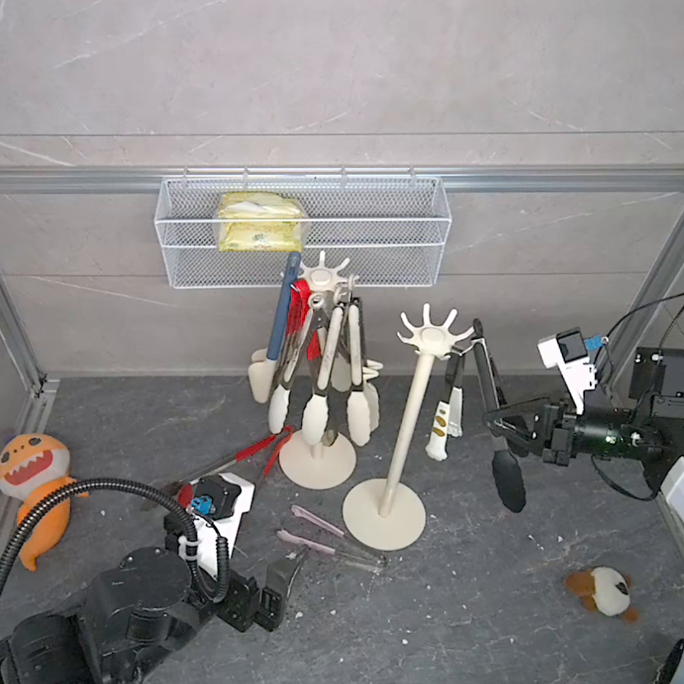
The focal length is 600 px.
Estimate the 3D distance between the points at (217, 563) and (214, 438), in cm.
59.4
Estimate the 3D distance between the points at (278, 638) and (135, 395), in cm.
57.4
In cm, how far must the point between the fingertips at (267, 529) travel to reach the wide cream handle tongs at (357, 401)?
30.5
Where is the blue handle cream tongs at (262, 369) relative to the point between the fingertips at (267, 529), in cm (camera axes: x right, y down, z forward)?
-1.8, -19.6, 27.7
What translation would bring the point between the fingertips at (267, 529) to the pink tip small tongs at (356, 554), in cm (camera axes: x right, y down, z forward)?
13.1, 10.0, 34.4
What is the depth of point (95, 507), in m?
1.04
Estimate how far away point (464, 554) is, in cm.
98.3
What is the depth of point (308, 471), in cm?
108.6
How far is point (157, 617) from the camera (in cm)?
43.6
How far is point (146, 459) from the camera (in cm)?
110.0
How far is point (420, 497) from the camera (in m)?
1.05
